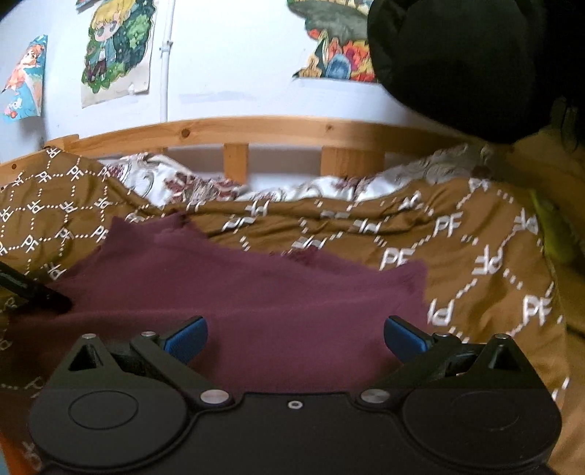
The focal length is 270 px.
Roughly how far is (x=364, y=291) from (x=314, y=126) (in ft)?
1.116

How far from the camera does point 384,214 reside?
305 millimetres

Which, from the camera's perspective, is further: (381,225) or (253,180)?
(253,180)

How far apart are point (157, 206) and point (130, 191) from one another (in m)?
0.070

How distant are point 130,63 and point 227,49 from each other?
26.4cm

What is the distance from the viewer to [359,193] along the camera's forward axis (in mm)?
409

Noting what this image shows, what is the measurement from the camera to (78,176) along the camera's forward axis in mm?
378

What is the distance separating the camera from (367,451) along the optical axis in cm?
3.9

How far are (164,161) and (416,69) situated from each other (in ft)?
1.608

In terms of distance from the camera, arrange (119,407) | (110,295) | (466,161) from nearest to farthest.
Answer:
(119,407)
(110,295)
(466,161)

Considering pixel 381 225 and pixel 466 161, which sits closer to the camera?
pixel 381 225

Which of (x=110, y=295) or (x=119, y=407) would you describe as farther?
(x=110, y=295)

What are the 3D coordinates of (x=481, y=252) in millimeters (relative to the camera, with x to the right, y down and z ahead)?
(179, 1, 220)

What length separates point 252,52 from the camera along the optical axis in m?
0.455

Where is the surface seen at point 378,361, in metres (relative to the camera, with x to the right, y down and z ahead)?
(0.059, 0.079, 0.181)

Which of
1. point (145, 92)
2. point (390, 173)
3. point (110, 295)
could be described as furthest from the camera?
point (145, 92)

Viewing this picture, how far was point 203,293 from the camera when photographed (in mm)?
271

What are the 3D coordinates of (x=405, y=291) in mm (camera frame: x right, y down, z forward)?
(94, 34, 221)

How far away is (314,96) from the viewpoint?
49.1 centimetres

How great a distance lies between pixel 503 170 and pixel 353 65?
355 millimetres

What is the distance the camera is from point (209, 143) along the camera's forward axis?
0.486 meters

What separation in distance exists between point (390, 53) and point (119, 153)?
57.8 cm

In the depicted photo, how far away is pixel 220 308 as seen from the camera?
25.6 centimetres
